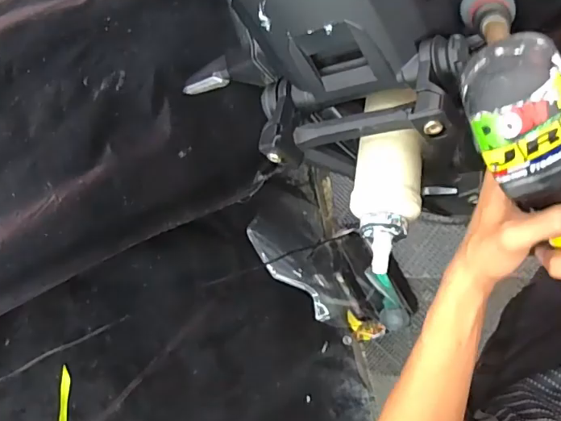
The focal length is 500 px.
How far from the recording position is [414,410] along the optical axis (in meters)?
0.378

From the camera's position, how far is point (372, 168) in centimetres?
42.6

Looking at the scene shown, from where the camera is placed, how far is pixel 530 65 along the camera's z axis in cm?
25.1

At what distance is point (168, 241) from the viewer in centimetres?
121.1

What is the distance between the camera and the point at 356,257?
1599mm

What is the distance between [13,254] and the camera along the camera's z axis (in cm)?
86.0

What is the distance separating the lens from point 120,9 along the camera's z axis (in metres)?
1.046

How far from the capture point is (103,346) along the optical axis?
1073mm

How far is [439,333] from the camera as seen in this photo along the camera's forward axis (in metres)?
0.370
